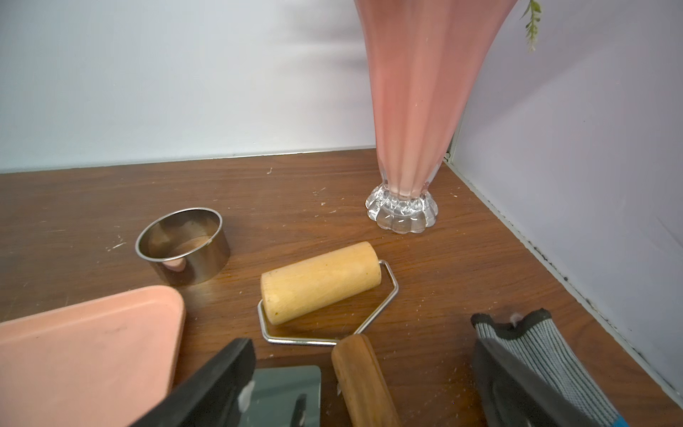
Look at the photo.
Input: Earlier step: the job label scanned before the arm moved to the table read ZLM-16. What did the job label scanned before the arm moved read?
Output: ZLM-16
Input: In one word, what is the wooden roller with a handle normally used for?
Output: Rolling
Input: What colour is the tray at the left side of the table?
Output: Light pink
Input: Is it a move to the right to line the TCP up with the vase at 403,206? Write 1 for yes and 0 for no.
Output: 1
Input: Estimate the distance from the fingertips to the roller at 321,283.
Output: approximately 9.7 centimetres
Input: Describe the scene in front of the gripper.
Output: A brown wooden surface sits in a corner between two pale walls. On it are a wooden roller with a metal frame, a round metal ring or cup, a tray, a tall vase with a clear base, and a striped piece of fabric. Dark gripper fingers show at the bottom edge.
